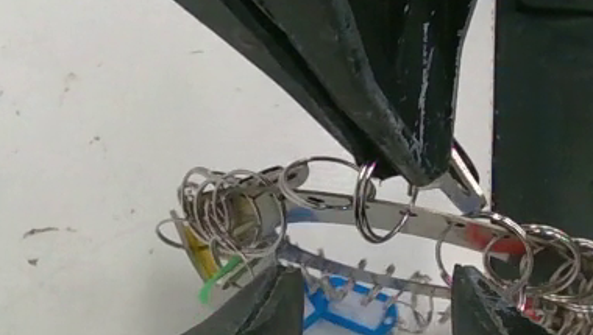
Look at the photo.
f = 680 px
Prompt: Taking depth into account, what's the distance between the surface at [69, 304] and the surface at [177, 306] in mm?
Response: approximately 54 millimeters

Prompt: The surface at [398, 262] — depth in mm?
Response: approximately 341 millimeters

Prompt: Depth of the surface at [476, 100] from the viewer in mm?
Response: approximately 366 millimeters

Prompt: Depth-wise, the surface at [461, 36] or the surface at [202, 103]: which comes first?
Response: the surface at [461, 36]

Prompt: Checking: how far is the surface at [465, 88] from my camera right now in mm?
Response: approximately 369 millimeters

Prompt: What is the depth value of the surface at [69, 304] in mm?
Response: approximately 354 millimeters

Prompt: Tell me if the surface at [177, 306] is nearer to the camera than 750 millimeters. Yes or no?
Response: yes

